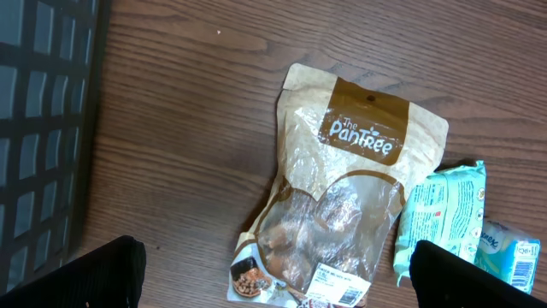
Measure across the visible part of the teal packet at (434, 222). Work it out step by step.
True size ≈ 7.6 cm
Edge pixels: (401, 219), (481, 227)
Size in the image = √((481 − 401)² + (227 − 219)²) = 80 px
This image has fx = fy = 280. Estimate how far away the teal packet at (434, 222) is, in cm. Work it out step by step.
Depth = focal length × true size ÷ size in the image = 280 × 7.6 ÷ 80 = 26.6 cm
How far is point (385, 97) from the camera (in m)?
0.250
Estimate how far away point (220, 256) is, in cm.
27.9
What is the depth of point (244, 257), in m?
0.254
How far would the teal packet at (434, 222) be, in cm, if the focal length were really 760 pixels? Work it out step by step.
Depth = focal length × true size ÷ size in the image = 760 × 7.6 ÷ 80 = 72.2 cm
